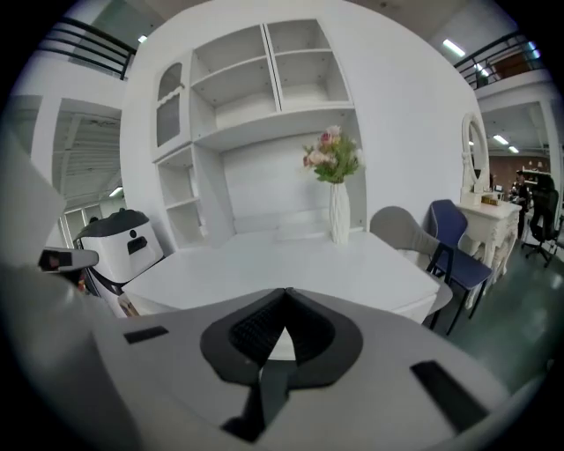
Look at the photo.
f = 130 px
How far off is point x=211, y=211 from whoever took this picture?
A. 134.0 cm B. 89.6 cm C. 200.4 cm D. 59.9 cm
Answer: D
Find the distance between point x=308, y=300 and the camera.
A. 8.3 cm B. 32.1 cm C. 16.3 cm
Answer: A
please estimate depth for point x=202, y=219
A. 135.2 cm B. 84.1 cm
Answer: B
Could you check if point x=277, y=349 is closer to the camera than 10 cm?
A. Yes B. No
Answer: B
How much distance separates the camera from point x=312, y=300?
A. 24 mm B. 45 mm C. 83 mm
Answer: C
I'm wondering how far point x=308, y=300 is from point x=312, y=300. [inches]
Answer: 0.1 in.
